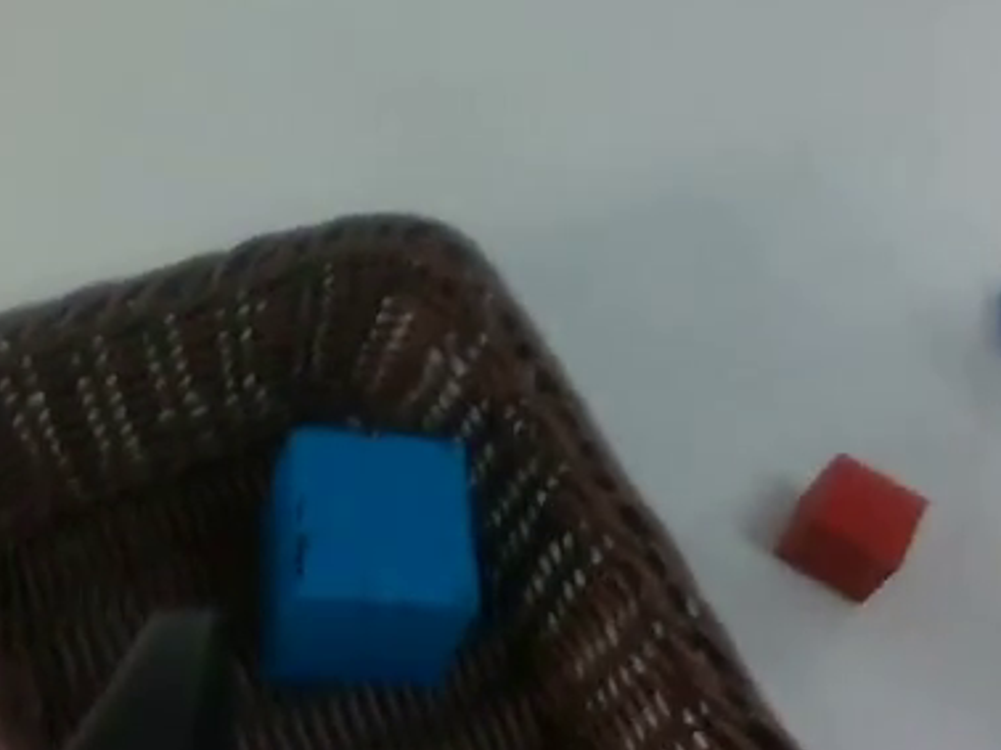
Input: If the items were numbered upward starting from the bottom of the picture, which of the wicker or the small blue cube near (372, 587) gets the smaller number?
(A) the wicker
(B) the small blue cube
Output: B
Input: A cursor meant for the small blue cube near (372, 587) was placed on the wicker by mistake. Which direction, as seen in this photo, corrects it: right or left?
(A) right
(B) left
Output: A
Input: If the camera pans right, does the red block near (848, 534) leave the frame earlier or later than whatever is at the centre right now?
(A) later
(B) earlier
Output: A
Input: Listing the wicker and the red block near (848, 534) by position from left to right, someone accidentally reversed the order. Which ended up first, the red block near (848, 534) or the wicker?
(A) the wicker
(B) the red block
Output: B
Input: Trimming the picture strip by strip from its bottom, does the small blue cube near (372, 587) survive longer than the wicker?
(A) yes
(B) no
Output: B
